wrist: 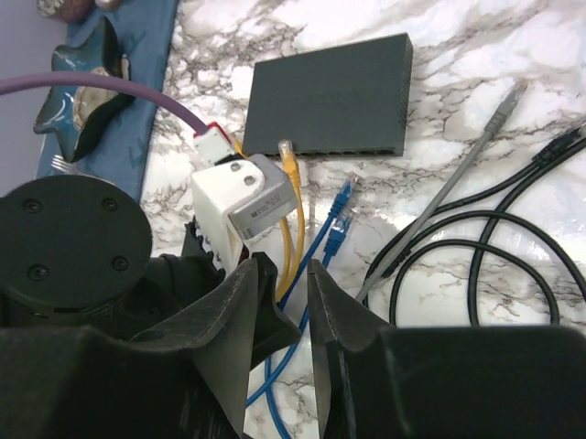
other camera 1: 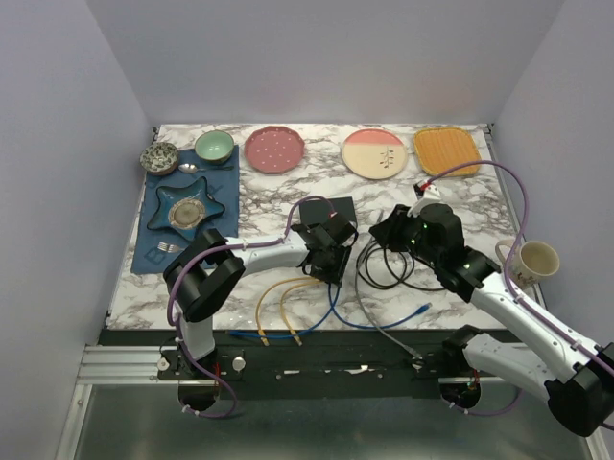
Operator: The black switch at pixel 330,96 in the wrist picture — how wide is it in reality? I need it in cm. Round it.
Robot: 10cm
